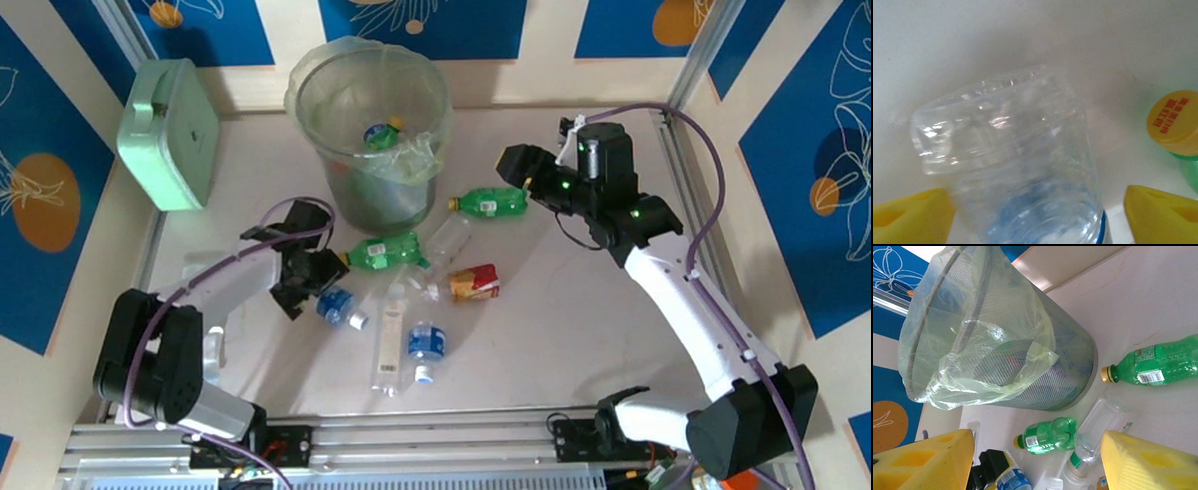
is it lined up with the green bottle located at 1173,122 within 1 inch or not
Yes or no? No.
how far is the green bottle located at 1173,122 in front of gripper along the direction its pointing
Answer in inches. About 0.6 inches.
